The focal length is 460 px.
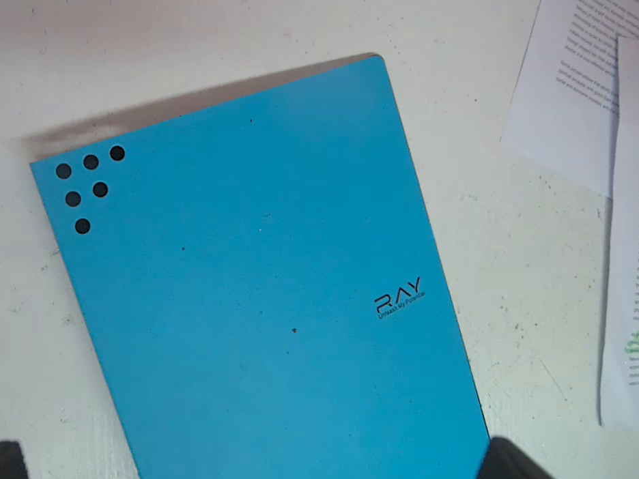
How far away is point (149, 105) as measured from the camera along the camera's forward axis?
0.860 ft

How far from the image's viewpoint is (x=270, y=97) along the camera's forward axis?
279mm

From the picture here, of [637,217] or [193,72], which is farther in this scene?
[637,217]

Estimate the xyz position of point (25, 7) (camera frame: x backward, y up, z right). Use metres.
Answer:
(-0.228, 0.123, -0.167)

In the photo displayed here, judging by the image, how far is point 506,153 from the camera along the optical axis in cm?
37.0

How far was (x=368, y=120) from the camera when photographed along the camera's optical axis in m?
0.31

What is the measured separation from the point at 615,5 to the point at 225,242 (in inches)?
14.51

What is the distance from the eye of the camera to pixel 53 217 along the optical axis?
0.23 metres

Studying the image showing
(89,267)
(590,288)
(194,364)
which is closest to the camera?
(89,267)

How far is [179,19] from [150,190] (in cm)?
10.3

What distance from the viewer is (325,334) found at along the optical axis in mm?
306

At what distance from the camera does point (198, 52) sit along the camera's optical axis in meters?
0.27

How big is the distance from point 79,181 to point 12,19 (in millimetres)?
96

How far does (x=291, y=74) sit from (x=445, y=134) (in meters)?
0.12

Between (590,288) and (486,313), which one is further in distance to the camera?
(590,288)

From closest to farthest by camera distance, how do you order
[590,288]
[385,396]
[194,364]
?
1. [194,364]
2. [385,396]
3. [590,288]

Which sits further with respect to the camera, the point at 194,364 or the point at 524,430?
the point at 524,430

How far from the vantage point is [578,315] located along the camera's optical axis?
0.41m

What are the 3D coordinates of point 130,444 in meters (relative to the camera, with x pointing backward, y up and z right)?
(-0.250, -0.108, -0.108)

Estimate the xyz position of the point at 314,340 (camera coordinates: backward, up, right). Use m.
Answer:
(-0.302, -0.059, -0.006)

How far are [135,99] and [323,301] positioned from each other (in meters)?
0.17

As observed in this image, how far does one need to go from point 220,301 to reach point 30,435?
0.428 ft

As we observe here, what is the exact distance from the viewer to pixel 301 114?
0.29 m
